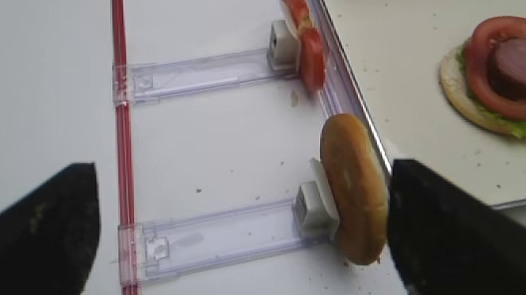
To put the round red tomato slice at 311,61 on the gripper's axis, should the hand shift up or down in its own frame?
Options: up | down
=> down
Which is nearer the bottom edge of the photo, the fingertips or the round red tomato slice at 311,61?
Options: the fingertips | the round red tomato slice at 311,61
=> the fingertips
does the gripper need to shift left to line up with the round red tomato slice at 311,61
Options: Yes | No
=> No
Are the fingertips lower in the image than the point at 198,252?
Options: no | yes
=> no
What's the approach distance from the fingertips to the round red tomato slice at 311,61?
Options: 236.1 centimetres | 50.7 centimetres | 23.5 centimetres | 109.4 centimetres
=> 23.5 centimetres
